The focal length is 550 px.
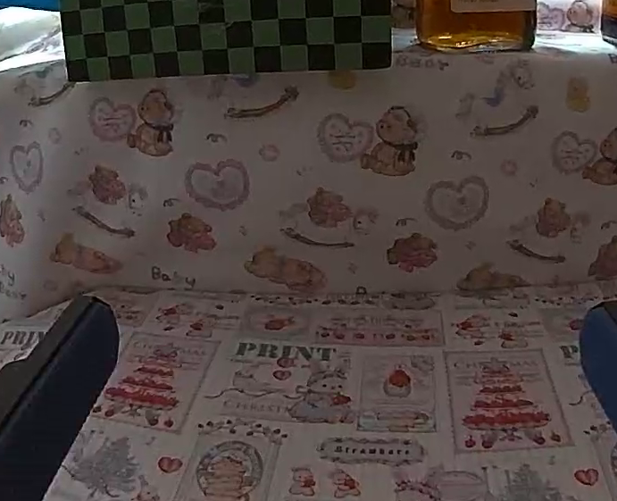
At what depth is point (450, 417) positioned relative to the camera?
242 mm

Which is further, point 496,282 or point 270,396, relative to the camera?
point 496,282

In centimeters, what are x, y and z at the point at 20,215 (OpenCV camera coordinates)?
(-18.9, -1.5, 32.6)

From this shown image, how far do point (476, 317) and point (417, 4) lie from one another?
184 mm

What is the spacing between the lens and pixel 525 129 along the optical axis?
0.28 meters

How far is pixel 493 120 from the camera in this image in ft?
0.91

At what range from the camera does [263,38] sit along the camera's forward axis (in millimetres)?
249

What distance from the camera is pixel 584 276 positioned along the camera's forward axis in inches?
12.66

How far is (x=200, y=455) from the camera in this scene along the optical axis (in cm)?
22.9

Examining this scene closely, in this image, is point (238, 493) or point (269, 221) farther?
point (269, 221)

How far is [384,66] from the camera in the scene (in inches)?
9.92

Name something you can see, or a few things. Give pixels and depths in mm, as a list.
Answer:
- patterned desk (329,485): 212 mm

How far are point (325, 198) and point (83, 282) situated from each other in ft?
0.58

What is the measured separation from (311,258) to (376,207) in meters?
0.05

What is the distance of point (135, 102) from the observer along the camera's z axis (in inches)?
11.28

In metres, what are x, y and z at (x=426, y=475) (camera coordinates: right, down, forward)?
(0.047, 0.096, 0.212)

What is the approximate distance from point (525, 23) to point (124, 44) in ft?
0.73

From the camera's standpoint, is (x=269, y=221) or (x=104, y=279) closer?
(x=269, y=221)
